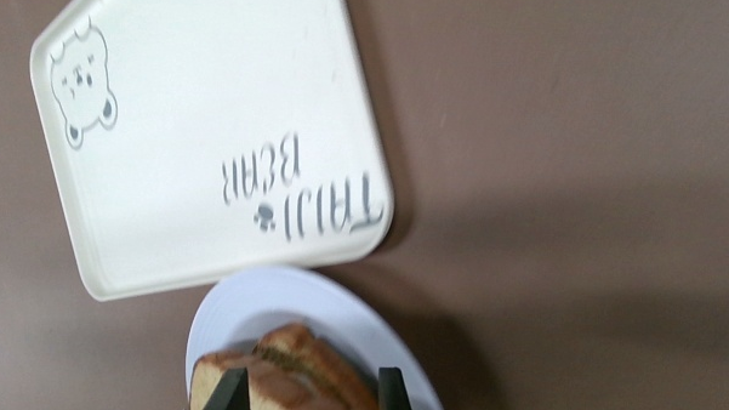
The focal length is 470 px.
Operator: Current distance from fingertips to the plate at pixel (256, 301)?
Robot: about 6.0 inches
